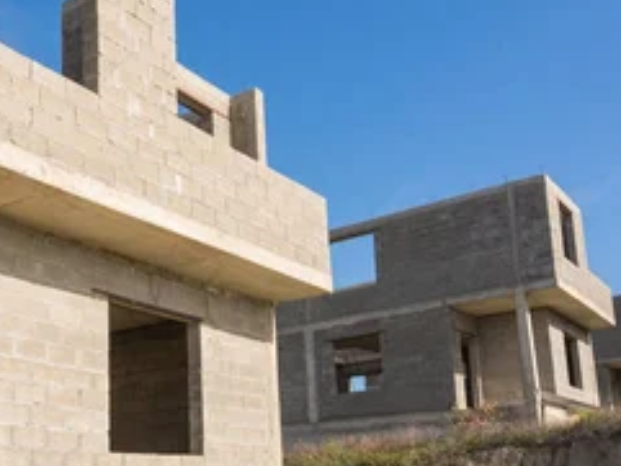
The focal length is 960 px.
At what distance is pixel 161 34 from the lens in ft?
32.1

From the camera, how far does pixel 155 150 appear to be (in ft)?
30.1

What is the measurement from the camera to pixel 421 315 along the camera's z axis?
922 inches

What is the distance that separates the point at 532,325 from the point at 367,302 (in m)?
3.87

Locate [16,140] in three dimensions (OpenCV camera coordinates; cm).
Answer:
(-232, -74, 738)

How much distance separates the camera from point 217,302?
10981 mm

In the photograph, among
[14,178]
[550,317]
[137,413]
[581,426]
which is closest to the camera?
[14,178]

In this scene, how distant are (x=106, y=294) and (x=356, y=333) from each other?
1564 cm

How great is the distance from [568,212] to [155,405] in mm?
14963

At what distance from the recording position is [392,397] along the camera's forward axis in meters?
23.4

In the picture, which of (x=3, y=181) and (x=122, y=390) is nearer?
(x=3, y=181)

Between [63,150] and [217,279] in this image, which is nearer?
[63,150]

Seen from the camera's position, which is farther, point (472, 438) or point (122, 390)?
point (472, 438)

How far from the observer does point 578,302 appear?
77.6 ft

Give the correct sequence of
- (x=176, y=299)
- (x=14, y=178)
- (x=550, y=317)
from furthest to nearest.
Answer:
(x=550, y=317) > (x=176, y=299) > (x=14, y=178)

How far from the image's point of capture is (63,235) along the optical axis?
8770 mm

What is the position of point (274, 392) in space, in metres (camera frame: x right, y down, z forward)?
(-0.45, 1.96, 11.70)

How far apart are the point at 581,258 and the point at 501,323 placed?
2.58m

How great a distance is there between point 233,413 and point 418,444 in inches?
410

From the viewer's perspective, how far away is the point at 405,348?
76.6ft

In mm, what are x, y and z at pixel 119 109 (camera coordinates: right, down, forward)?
(-1772, -1153, 8807)

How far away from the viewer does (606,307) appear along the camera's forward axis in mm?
26829

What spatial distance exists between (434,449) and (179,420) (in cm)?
870
